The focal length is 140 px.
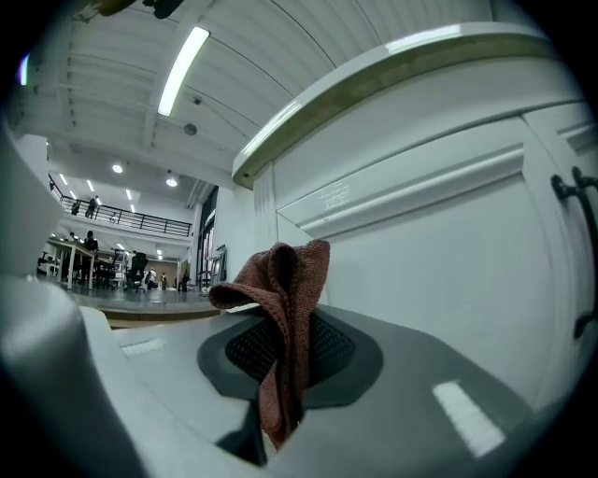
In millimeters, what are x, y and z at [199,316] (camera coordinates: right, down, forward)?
(-1363, 1146, 1566)

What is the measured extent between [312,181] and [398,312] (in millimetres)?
144

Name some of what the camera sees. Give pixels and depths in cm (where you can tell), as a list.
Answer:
- cloth (279, 317): 8.1 cm
- door panel (449, 251)

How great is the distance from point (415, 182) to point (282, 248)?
11.1cm

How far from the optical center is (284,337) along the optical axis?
7.9cm

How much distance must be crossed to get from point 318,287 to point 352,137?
5.77 inches

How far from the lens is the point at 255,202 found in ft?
0.699

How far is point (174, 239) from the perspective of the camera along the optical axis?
527.9 centimetres

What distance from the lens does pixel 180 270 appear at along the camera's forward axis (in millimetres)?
4761

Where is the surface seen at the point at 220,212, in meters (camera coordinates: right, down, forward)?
(-1.987, -0.581, 3.382)

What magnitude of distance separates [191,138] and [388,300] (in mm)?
3040

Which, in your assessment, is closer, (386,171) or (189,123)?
(386,171)

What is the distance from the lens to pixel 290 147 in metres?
0.184

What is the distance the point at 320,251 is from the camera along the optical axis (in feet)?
0.324

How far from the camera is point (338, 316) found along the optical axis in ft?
0.260

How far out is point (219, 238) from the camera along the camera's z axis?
3.158 m

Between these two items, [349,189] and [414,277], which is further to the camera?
[349,189]
